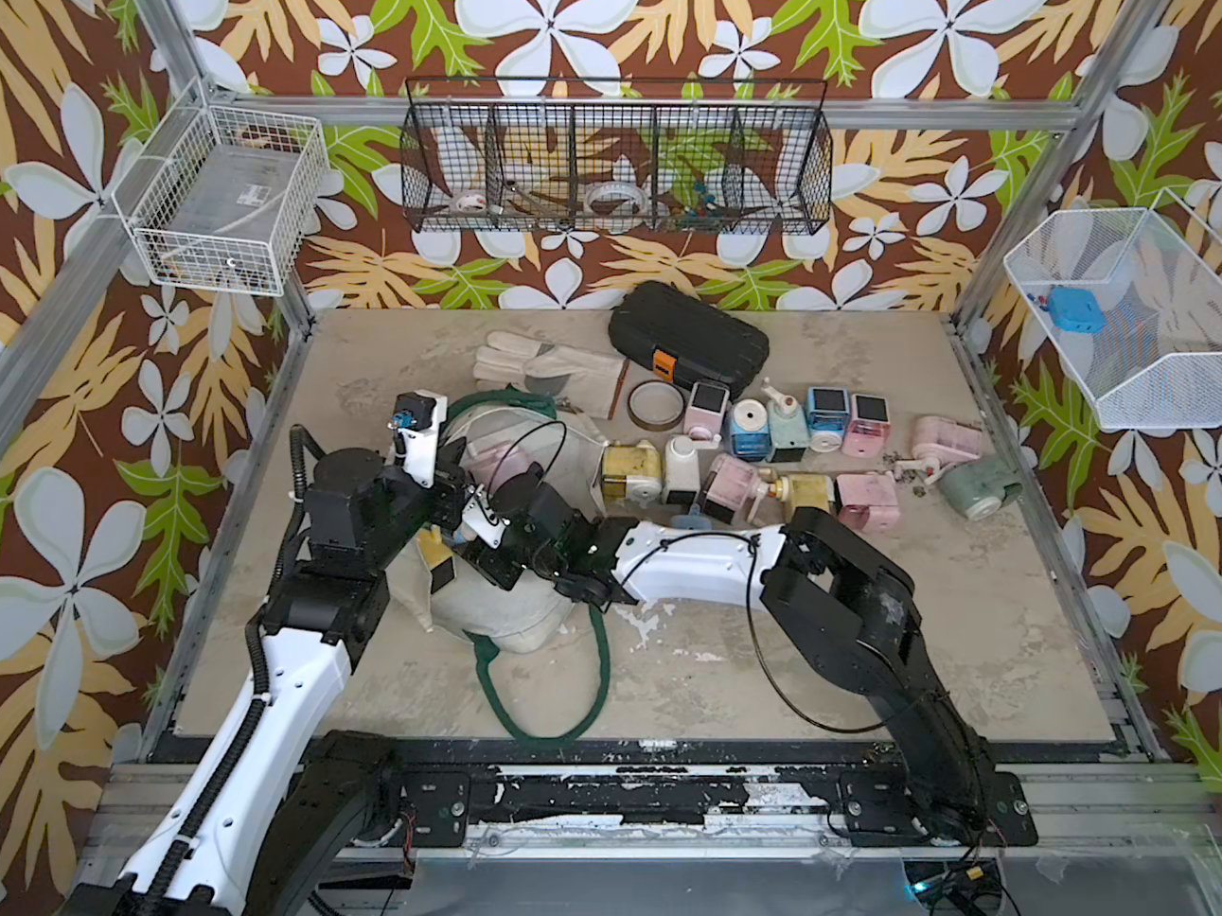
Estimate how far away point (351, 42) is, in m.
0.893
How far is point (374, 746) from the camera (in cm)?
67.6
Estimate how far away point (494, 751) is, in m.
0.812
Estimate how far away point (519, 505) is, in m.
0.697
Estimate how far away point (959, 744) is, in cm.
62.4
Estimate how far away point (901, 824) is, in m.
0.744
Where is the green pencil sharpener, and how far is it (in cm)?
(788, 444), 100.0 cm
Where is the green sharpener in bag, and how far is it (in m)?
(979, 486), 0.961 m
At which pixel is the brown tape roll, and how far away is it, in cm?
(654, 405), 111.1 cm
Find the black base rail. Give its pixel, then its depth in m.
(547, 791), 0.774 m
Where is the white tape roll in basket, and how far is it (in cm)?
(609, 197), 100.4 cm
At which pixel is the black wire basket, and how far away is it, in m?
(598, 155), 0.995 m
